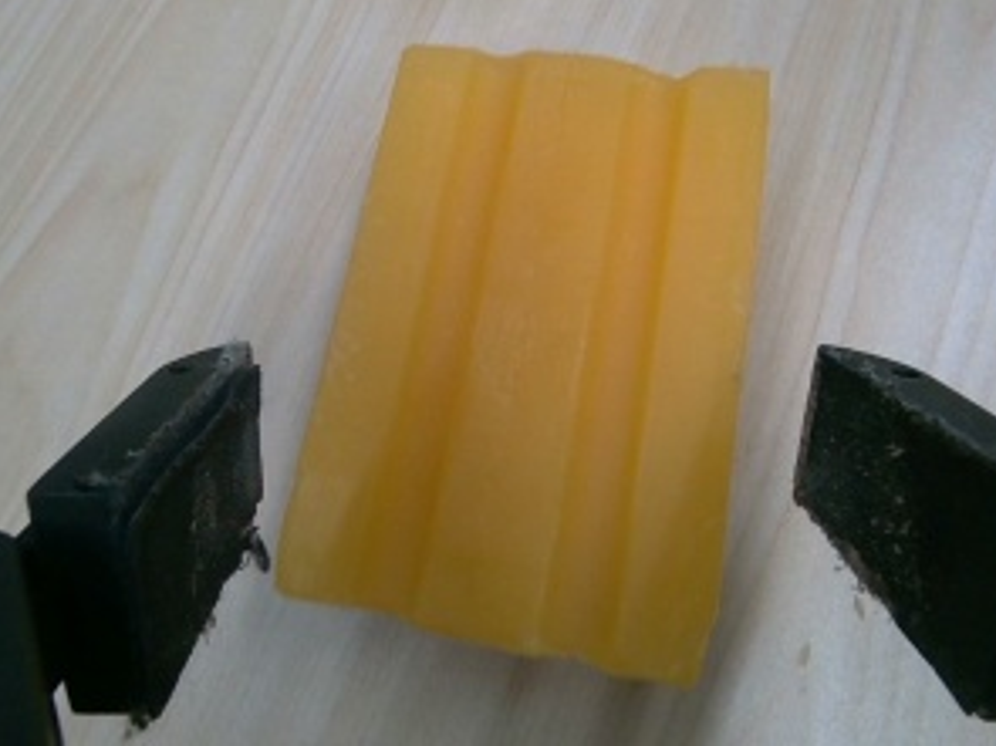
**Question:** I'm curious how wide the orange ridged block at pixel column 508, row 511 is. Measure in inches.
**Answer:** 2.7 inches

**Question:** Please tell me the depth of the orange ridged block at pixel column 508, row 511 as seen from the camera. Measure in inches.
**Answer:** 4.6 inches

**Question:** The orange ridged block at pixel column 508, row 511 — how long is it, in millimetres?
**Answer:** 104 millimetres

